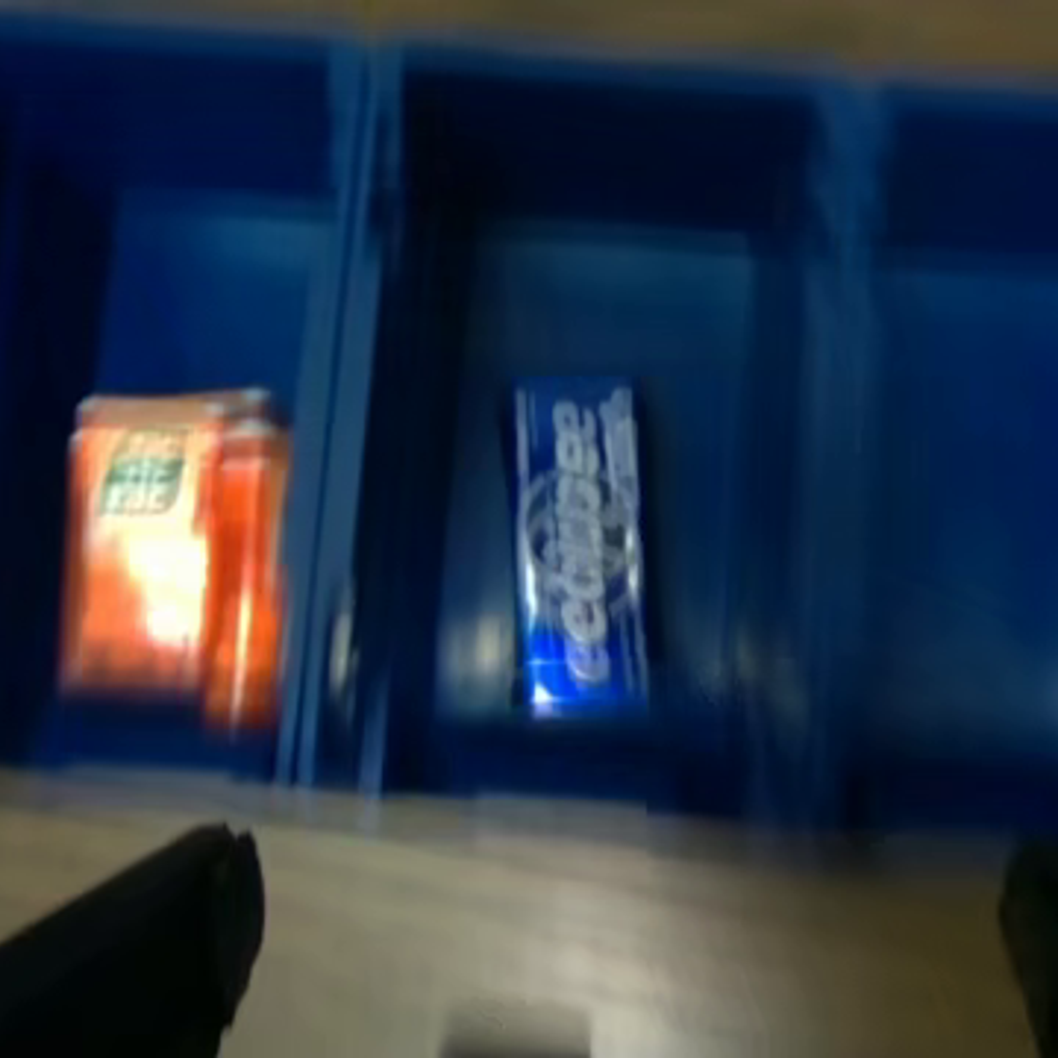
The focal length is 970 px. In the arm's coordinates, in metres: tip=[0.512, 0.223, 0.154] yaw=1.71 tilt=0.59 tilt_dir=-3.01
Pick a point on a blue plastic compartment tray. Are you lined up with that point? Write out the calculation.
Blue plastic compartment tray: pixel (950, 298)
Spot straight below the gripper: (640, 708)
Gap right in the picture ≈ 0.084 m
Gap up in the picture ≈ 0.117 m
Picture right, in the arm's axes = (cos(yaw), sin(yaw)) = (cos(1.71), sin(1.71)) = (-0.139, 0.990)
Picture up, in the arm's axes = (-sin(yaw), cos(yaw)) = (-0.990, -0.139)
Move = gap right * picture right + gap up * picture up = 0.084 * (-0.139, 0.990) + 0.117 * (-0.990, -0.139) = (-0.128, 0.067) m
Goal = tip + move = (0.512, 0.223) + (-0.128, 0.067) = (0.384, 0.290) m
Distance to move = sqrt((-0.128)^2 + 0.067^2) = 0.144 m
Lined up (within 0.02 m)? 0.144 >= 0.02, so no
